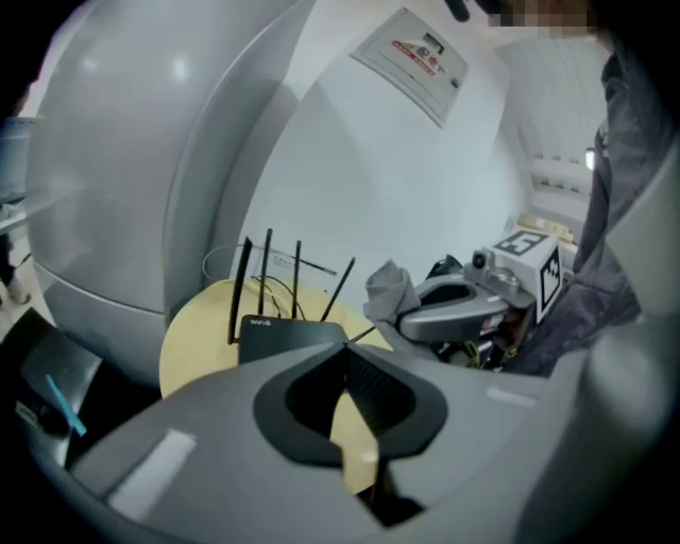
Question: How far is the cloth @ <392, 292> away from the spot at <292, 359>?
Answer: Roughly 90 mm.

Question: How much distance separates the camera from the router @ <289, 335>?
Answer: About 307 mm.

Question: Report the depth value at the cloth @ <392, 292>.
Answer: Approximately 128 mm.

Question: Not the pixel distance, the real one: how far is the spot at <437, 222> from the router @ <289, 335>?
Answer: Around 782 mm.

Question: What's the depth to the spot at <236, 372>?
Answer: About 60 mm from the camera.

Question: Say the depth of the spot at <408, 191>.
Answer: I'd estimate 601 mm.

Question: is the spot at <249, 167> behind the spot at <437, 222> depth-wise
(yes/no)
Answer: no

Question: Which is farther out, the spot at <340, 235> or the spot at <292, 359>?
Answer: The farther one is the spot at <340, 235>.

